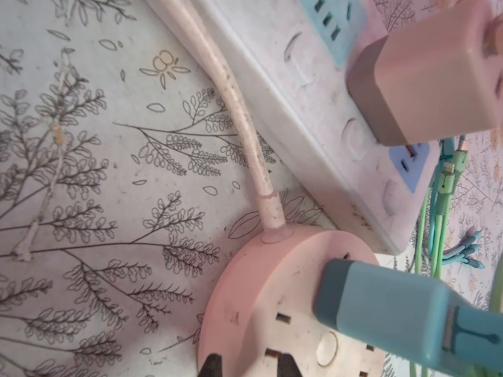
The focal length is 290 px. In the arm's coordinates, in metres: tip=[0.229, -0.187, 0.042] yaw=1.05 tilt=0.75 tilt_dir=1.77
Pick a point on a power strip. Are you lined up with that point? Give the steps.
Power strip: at (287, 23)
Where the gripper would land if lowered straight down: (237, 362)
Gap right in the image ≈ 0.019 m
Gap up in the image ≈ 0.114 m
Image right, in the arm's axes = (cos(yaw), sin(yaw)) = (cos(1.05), sin(1.05)) = (0.498, 0.867)
Image up, in the arm's axes = (-sin(yaw), cos(yaw)) = (-0.867, 0.498)
Move = gap right × image right + gap up × image up = 0.019 × (0.498, 0.867) + 0.114 × (-0.867, 0.498) = (-0.089, 0.073) m
Goal = tip + move = (0.229, -0.187) + (-0.089, 0.073) = (0.140, -0.114) m
Distance to move = √((-0.089)² + 0.073²) = 0.115 m
Lined up (within 0.02 m)? 0.115 ≥ 0.02, so no
